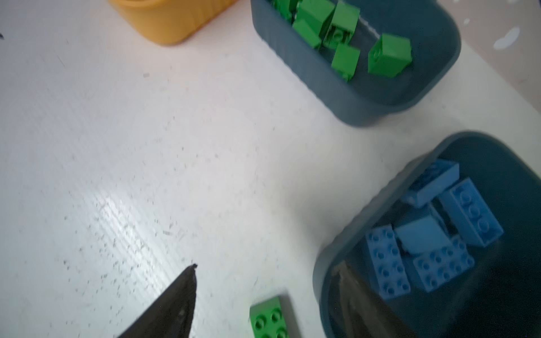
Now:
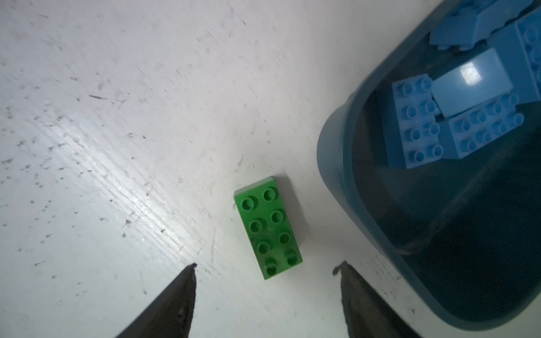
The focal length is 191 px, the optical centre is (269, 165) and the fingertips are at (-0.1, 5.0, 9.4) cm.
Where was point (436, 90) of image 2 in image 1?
[400, 235]
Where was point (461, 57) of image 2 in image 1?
[416, 211]
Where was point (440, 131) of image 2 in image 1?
[405, 269]
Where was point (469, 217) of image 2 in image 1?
out of view
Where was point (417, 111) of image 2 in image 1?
[384, 254]
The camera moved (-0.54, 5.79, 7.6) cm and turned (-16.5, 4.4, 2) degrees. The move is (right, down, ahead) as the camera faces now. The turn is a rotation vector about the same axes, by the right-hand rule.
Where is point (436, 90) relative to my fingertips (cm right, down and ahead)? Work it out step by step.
Match in image 1: (400, 235)
Lens distortion: small, but non-square pixels can throw off triangulation
Depth by eye ≈ 14.5 cm
Right of the camera ≈ 12.7 cm
Down from the camera ≈ -5.4 cm
From the fingertips = (right, down, depth) - fingertips = (12.7, -5.4, 14.5) - (-0.1, 5.0, 9.4) = (12.8, -10.4, 5.1) cm
Is that point where the fingertips would close? no
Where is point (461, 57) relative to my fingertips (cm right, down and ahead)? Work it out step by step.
Match in image 1: (416, 211)
Lens distortion: small, but non-square pixels can throw off triangulation
Depth by eye ≈ 14.4 cm
Right of the camera ≈ 14.6 cm
Down from the camera ≈ -7.7 cm
From the fingertips = (right, down, depth) - fingertips = (14.6, -7.7, 14.4) - (-0.1, 5.0, 9.4) = (14.7, -12.7, 5.0) cm
Is that point where the fingertips would close? no
